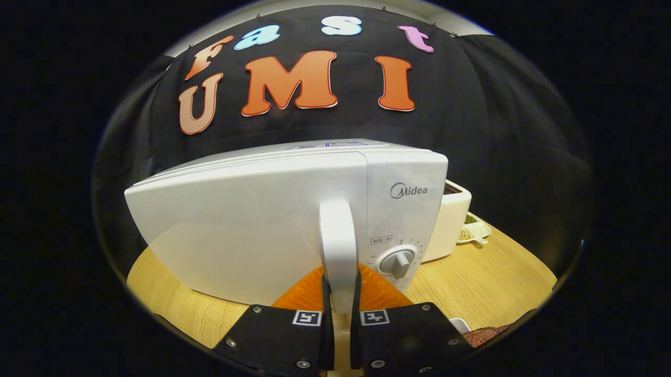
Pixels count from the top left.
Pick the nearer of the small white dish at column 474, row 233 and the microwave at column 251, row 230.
The microwave, by the look of it.
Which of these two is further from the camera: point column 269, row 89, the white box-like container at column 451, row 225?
Point column 269, row 89 is farther.
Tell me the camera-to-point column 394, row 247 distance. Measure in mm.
Close to 137 millimetres.
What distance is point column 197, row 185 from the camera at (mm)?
Maybe 96 millimetres.
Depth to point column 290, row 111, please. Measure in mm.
Depth: 485 millimetres.
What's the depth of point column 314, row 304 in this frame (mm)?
79 millimetres.
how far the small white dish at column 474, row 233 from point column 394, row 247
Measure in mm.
~341 millimetres
